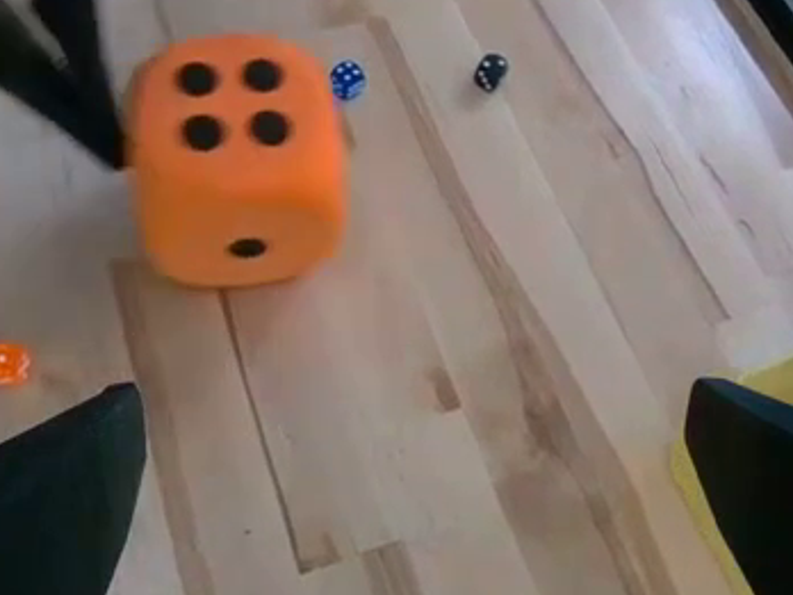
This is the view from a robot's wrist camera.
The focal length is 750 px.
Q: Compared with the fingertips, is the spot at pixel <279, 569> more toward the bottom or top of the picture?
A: bottom
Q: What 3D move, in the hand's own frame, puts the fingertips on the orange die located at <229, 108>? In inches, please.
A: left by 2.5, then up by 1.0, then forward by 7.5
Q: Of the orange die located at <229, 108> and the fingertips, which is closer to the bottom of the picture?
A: the fingertips
